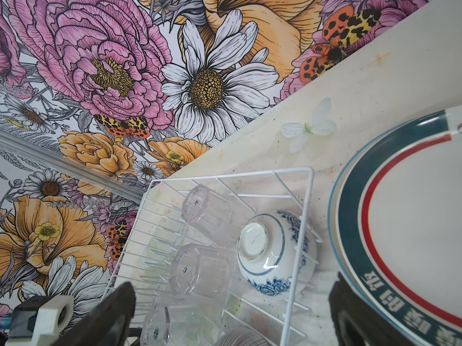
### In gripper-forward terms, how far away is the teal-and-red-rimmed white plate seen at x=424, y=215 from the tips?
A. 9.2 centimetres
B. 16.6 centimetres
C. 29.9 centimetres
A.

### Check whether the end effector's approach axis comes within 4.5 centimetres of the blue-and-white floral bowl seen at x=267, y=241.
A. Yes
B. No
B.

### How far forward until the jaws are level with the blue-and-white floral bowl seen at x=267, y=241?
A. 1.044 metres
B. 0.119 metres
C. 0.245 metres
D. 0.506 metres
B.

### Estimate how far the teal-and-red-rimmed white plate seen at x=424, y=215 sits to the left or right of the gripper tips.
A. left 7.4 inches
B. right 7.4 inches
B.

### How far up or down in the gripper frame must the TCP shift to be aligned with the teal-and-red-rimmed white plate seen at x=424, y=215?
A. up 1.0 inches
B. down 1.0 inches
B.

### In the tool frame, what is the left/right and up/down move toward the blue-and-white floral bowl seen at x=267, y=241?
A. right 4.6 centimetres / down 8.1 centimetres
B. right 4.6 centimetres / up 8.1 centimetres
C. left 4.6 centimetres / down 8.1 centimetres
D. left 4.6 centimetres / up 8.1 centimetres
A.

